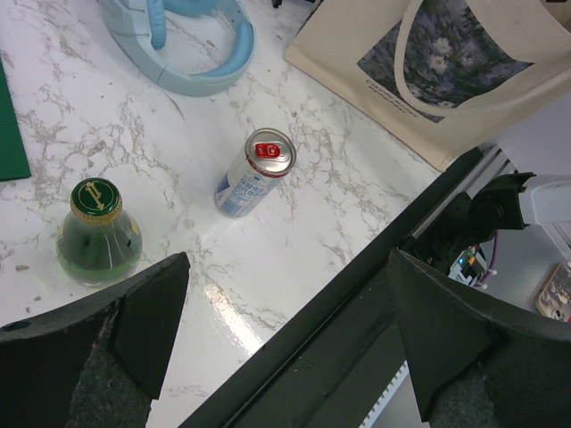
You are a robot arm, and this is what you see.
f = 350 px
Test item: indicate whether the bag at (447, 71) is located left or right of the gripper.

right

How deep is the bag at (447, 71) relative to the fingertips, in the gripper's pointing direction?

35.4 cm

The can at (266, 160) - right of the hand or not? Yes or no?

no

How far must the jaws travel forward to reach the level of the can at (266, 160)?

17.2 cm

